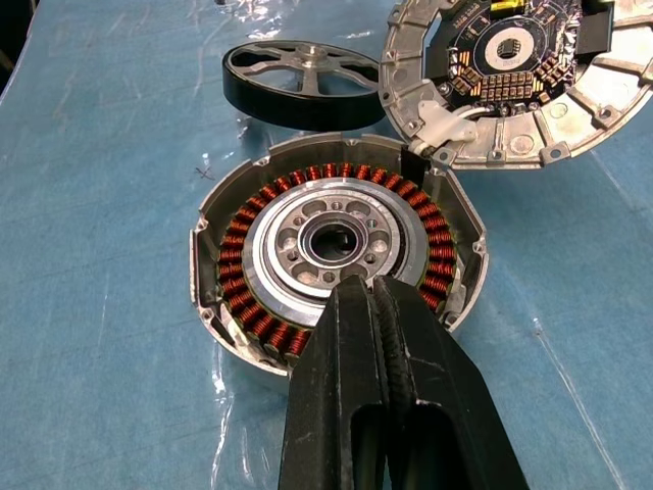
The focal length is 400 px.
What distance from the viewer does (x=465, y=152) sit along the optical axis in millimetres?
136

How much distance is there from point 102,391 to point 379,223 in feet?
0.389

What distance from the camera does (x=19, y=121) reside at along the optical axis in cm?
25.7

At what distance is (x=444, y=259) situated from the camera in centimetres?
12.7

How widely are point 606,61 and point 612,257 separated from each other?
0.262ft

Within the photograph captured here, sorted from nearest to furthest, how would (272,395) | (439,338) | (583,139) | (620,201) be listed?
(439,338) < (583,139) < (272,395) < (620,201)

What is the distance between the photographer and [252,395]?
0.475 feet

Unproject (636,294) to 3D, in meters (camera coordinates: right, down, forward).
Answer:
(0.119, 0.017, 0.153)

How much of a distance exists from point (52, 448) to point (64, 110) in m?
0.212

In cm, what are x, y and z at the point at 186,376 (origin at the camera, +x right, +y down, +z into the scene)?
(-5.0, 4.7, 15.1)

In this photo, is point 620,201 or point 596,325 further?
point 620,201

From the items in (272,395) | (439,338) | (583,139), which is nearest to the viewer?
(439,338)

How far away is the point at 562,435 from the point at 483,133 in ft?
0.329

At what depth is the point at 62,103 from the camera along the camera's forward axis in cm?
26.5

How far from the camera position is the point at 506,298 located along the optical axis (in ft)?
0.512

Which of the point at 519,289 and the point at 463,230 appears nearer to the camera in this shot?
the point at 463,230

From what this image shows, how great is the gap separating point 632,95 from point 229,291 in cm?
13.3

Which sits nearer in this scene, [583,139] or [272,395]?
[583,139]

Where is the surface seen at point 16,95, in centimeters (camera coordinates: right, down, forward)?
(-20.9, -10.7, 27.6)

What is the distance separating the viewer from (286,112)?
0.559 feet

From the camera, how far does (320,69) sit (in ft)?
0.644

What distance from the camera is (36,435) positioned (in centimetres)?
14.3

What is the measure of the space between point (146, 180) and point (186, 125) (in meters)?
0.046
